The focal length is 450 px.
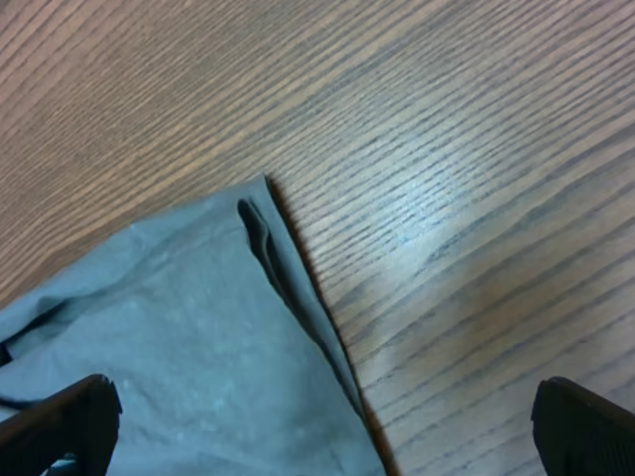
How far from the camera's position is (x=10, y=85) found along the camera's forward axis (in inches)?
10.49

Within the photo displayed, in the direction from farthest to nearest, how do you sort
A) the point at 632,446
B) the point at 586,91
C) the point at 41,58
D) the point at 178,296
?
the point at 41,58 → the point at 178,296 → the point at 586,91 → the point at 632,446

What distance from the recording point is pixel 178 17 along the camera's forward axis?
0.235 m

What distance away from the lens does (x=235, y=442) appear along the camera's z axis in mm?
219

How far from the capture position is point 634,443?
6.5 centimetres

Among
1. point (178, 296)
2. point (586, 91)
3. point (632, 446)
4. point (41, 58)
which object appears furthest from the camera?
point (41, 58)

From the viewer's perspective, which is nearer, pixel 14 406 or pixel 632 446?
pixel 632 446

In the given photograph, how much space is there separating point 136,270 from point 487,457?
186 millimetres

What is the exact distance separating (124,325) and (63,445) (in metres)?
0.155

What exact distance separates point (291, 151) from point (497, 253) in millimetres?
105

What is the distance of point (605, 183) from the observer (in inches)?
6.90

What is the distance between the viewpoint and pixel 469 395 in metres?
0.189

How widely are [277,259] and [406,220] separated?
63 mm

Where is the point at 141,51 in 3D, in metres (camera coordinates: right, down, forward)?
(-0.095, -0.101, 0.241)

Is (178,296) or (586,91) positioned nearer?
(586,91)

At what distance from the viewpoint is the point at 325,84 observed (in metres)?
0.211

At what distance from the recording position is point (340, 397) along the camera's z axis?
20.4cm

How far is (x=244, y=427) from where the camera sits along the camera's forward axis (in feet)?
0.714

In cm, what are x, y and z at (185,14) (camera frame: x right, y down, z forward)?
(-6.9, -11.8, 23.4)

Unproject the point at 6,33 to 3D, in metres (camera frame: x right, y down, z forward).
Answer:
(-0.187, -0.123, 0.268)

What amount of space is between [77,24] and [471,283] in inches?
10.05

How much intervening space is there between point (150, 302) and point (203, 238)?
0.138ft
